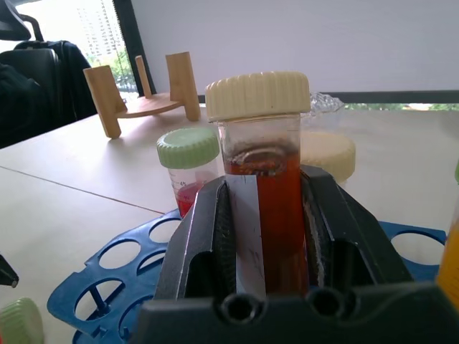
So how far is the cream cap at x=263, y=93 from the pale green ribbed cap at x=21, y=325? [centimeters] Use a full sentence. Taking depth into account, the cream cap at x=263, y=93 and the pale green ribbed cap at x=21, y=325 are 21.0 centimeters apart.
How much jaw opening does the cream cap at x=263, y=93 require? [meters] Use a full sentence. Measured across, the cream cap at x=263, y=93 comes to 0.012 meters.
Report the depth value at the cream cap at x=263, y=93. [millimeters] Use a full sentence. The cream cap at x=263, y=93 lies at roughly 77 millimeters from the camera.
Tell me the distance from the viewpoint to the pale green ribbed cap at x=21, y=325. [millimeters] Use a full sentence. Along the camera's viewing axis, the pale green ribbed cap at x=21, y=325 is 179 millimeters out.
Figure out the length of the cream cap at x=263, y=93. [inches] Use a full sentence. In the real world, the longest dimension of the cream cap at x=263, y=93 is about 1.2 inches.
